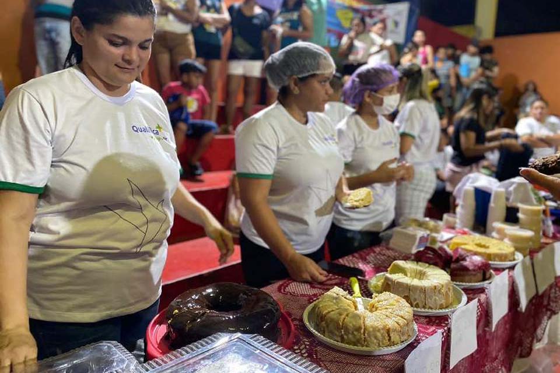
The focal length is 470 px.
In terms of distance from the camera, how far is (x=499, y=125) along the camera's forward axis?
960cm

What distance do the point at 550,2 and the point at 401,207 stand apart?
339 inches

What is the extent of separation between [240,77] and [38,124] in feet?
15.0

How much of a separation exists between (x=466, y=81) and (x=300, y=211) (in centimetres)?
865

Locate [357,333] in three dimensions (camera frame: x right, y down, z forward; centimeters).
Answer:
(20, 38, 121)

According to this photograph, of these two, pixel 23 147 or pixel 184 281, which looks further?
pixel 184 281

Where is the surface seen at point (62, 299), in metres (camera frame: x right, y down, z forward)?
(-0.59, 0.31, 1.29)

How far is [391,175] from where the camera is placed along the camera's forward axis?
244 cm

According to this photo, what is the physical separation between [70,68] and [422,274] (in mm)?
1271

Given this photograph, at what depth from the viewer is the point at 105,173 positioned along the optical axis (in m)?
1.23

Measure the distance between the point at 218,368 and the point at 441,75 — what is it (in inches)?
374

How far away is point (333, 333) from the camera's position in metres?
1.25

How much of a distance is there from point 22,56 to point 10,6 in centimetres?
41

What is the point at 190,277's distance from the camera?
3025 mm

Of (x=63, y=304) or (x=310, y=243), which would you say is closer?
(x=63, y=304)

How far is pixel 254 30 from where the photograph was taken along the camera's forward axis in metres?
5.36

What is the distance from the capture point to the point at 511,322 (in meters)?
2.02

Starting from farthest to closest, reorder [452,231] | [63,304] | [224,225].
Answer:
[224,225], [452,231], [63,304]

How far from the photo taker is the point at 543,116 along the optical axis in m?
6.79

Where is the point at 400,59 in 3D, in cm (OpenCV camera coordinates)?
(220, -233, 863)

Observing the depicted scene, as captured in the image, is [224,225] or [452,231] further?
[224,225]

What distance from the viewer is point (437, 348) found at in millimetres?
1281

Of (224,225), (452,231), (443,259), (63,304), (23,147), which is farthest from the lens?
(224,225)
